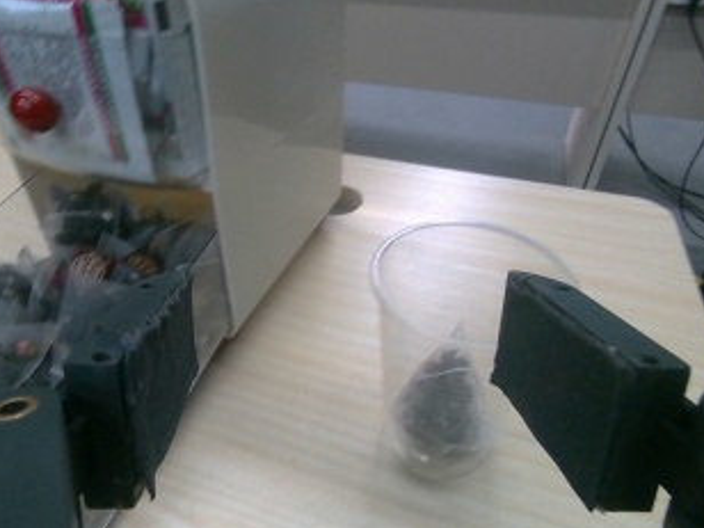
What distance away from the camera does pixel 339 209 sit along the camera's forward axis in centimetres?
39.1

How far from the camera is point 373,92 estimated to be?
245.6 centimetres

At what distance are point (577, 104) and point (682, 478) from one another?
1.584m

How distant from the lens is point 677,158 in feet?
6.251

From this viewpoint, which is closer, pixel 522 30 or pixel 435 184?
pixel 435 184

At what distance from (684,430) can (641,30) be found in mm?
1503

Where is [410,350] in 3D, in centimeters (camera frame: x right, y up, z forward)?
(1.9, -2.9, 17.1)

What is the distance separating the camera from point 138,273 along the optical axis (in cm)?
22.8

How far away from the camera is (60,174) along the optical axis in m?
0.236

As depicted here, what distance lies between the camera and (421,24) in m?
1.463

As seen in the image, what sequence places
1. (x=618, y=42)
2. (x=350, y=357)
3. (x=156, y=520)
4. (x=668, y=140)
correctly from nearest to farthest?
(x=156, y=520), (x=350, y=357), (x=618, y=42), (x=668, y=140)

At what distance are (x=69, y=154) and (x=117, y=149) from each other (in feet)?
0.087

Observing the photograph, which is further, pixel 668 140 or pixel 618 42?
pixel 668 140

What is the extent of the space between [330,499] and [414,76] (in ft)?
4.996

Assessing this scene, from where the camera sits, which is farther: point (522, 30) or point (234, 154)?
point (522, 30)

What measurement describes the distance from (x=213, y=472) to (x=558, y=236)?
0.283 m

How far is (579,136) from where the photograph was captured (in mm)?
1661

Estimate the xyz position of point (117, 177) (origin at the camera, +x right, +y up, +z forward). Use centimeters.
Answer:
(-10.0, 3.7, 20.2)

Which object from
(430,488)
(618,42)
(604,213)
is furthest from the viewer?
(618,42)

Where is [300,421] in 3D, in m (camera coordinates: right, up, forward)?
(-0.025, -0.076, 0.237)

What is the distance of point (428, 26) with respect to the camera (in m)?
1.460

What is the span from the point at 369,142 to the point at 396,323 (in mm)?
1912

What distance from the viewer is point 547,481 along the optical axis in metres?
0.222
